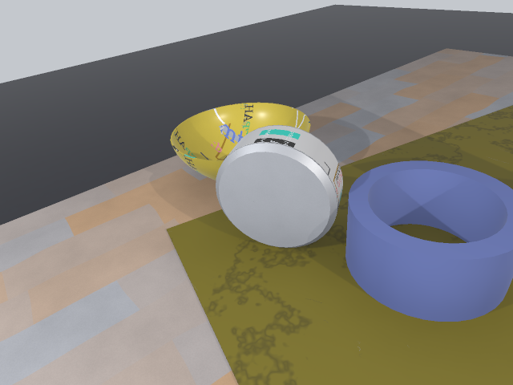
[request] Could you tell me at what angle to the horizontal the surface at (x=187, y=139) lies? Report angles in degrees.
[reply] 59
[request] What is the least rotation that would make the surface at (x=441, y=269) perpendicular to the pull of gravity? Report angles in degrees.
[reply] 90
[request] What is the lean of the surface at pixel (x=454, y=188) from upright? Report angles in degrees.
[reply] 0
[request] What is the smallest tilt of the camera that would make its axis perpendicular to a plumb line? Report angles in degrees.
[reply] 33
